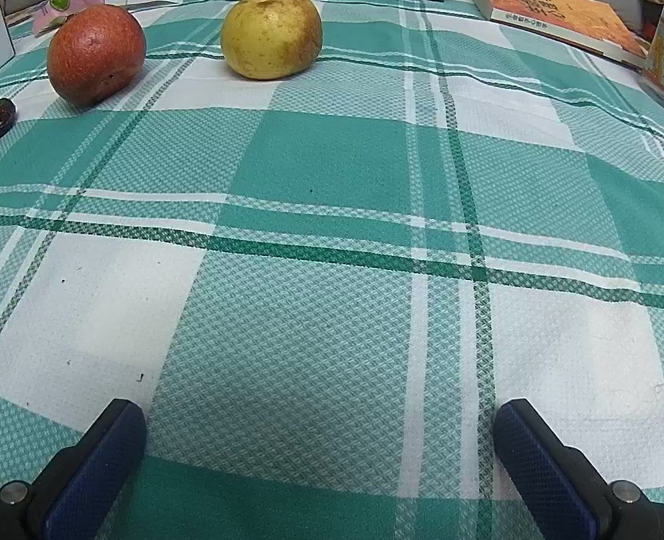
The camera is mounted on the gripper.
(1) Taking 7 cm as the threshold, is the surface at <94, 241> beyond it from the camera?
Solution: Yep
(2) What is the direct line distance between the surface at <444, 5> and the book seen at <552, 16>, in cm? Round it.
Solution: Roughly 12 cm
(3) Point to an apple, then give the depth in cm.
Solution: <96, 54>, 19 cm
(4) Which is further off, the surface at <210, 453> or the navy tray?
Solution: Not in this picture
